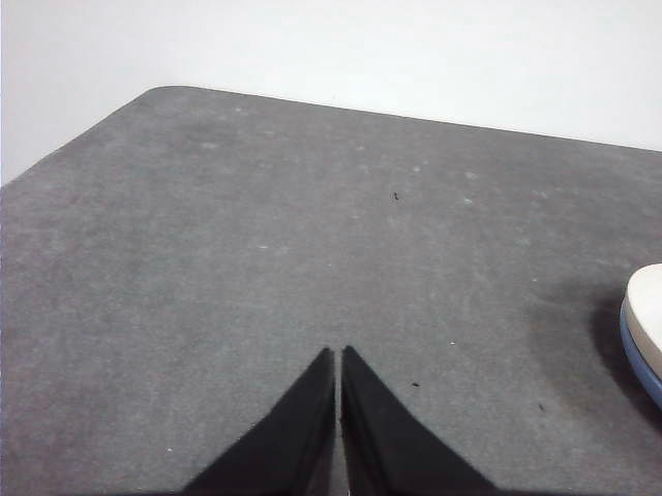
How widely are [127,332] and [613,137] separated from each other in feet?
2.300

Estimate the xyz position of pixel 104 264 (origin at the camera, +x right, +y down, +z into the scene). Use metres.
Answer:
(-0.164, 0.011, 0.331)

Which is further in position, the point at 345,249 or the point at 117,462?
the point at 345,249

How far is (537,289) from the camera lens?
367 mm

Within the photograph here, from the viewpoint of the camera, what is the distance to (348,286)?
1.126 feet

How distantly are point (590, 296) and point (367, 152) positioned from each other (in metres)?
0.301

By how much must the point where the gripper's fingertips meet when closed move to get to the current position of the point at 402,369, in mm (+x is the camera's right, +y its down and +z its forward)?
(38, 43, 159)

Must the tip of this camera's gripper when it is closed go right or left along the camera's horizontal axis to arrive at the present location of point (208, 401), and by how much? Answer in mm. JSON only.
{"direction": "left", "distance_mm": 69}

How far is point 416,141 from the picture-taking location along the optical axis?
62.4 cm

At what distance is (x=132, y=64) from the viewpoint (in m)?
0.666

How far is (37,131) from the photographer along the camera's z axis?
0.717m

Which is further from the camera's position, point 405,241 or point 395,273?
point 405,241

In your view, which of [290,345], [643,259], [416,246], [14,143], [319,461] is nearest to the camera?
[319,461]

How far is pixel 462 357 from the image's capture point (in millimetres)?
296

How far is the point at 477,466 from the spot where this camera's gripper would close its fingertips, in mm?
152

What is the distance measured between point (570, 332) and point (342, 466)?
194mm

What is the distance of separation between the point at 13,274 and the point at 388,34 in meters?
0.526

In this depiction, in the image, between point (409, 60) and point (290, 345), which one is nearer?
point (290, 345)

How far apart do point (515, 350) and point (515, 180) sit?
0.966ft

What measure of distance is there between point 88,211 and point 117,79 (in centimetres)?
37.9

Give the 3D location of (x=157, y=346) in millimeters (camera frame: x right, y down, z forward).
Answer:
(-105, 57, 274)

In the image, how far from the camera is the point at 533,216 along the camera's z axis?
1.550 ft

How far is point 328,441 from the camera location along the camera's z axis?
0.344 ft

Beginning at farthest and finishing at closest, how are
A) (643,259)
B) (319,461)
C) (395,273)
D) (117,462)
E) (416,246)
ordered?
(643,259), (416,246), (395,273), (117,462), (319,461)

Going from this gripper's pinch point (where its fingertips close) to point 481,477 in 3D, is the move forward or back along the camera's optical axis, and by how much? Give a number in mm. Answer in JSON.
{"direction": "back", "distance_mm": 53}

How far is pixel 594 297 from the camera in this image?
0.367 m

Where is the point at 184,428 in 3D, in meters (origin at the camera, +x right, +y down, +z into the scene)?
(-0.076, 0.089, 0.233)
